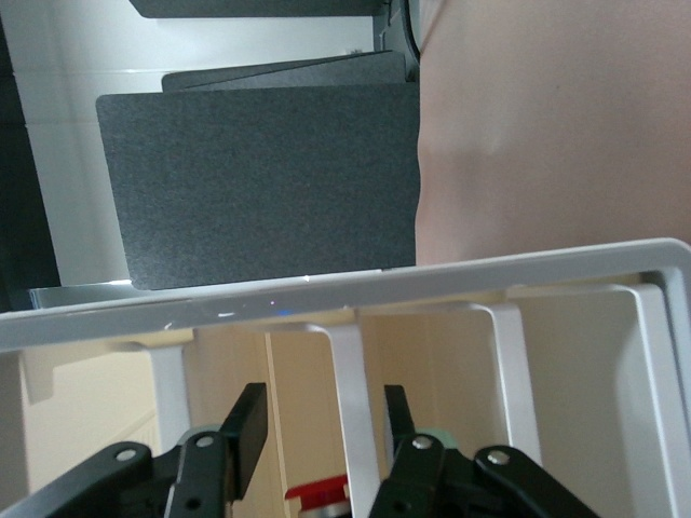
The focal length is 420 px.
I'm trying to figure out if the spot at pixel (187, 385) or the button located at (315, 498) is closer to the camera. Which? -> The spot at pixel (187, 385)
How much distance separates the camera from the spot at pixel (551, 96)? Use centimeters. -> 27.4 centimeters
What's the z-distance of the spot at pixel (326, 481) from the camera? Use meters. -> 0.220 meters
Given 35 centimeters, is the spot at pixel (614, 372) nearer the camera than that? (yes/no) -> Yes
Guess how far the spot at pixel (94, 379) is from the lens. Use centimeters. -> 20.5 centimeters
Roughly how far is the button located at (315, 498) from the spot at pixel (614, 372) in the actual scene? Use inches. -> 6.4 inches
